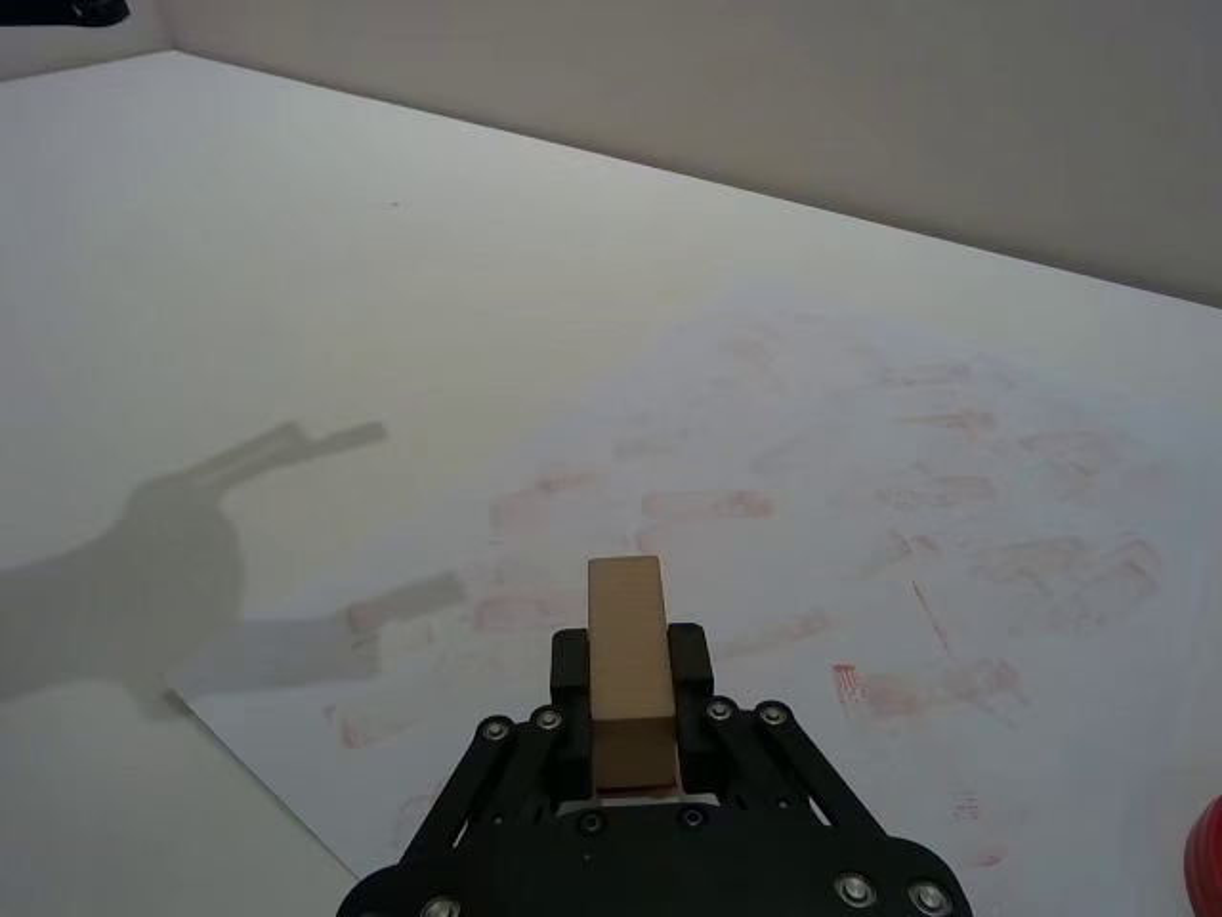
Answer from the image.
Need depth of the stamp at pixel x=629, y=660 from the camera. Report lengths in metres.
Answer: 0.167 m.
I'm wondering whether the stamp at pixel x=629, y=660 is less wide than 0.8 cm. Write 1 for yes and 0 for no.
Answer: 0
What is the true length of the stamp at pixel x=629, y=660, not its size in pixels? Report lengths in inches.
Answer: 2.1 in.
